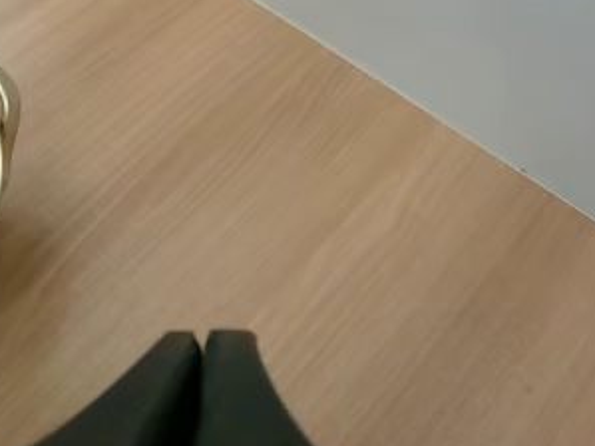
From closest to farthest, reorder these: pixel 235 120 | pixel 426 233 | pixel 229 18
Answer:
pixel 426 233, pixel 235 120, pixel 229 18

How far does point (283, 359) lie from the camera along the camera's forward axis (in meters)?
0.42

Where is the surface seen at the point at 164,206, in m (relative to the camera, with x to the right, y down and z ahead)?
(-0.080, -0.011, 0.467)

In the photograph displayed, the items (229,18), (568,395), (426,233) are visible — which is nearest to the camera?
(568,395)

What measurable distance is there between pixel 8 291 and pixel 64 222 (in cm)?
5.1

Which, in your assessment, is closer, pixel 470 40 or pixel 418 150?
pixel 470 40

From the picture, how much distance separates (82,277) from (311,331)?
13.3cm

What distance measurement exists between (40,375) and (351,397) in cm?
16.4

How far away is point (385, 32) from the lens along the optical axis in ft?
1.60

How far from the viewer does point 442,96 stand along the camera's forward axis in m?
0.49

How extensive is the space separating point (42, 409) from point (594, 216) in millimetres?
338

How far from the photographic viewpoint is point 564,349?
0.44 m

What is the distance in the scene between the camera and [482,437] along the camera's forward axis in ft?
1.35

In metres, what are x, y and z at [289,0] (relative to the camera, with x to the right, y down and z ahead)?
(-0.006, -0.156, 0.531)

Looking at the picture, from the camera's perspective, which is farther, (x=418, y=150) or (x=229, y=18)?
(x=229, y=18)

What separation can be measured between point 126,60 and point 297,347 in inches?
9.15

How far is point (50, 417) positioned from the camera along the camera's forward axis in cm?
40.3

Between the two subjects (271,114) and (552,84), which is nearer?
(552,84)

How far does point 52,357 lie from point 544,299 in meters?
0.28

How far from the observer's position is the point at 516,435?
41.3 centimetres

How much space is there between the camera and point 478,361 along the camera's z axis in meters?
0.43

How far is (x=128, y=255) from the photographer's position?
1.472ft

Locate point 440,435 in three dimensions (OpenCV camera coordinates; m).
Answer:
(0.074, 0.109, 0.410)
